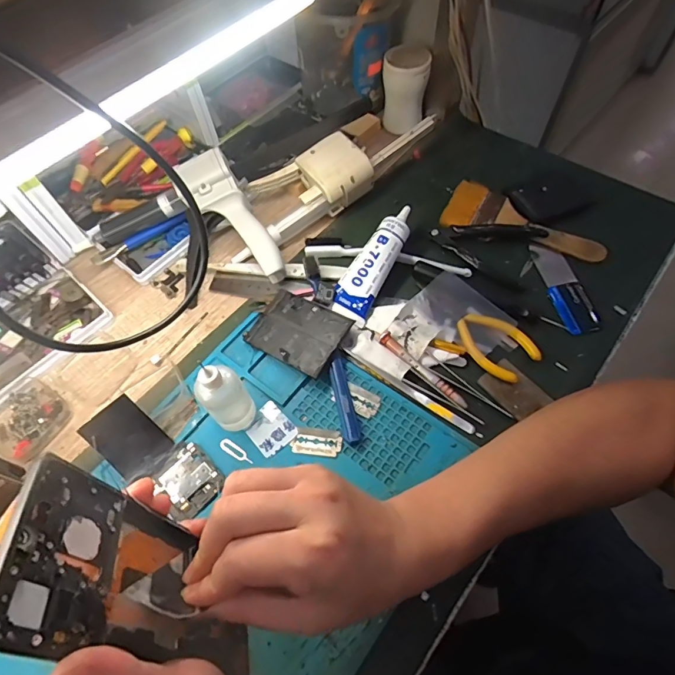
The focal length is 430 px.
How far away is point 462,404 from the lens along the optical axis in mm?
363

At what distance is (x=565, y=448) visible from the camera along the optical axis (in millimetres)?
278

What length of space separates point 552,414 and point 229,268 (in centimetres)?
32.9

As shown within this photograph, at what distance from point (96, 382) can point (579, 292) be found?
465 mm

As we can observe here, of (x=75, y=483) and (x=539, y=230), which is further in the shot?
(x=539, y=230)

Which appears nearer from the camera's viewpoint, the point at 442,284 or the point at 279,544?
the point at 279,544

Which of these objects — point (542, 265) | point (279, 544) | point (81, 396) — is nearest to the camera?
point (279, 544)

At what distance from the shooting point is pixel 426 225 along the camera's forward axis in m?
0.465

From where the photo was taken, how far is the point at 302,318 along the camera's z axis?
0.404 m

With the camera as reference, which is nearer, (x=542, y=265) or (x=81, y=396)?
(x=81, y=396)

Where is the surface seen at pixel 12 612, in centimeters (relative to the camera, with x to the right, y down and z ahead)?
(-11.8, 10.0, 15.7)

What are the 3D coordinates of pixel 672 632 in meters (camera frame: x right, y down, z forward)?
(0.346, 0.305, 0.446)

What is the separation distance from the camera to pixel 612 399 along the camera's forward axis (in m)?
0.303

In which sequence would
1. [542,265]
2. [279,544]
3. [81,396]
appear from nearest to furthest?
1. [279,544]
2. [81,396]
3. [542,265]

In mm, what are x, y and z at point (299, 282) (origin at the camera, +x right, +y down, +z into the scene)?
(-39, -55, 438)

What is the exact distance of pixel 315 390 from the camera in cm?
38.3

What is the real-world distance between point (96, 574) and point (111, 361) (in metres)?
0.262

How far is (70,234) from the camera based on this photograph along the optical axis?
0.462m

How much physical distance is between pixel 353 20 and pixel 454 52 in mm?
112

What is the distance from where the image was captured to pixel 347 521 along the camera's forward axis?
21.7 centimetres

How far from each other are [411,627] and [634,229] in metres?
0.473

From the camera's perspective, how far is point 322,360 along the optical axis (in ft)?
1.231
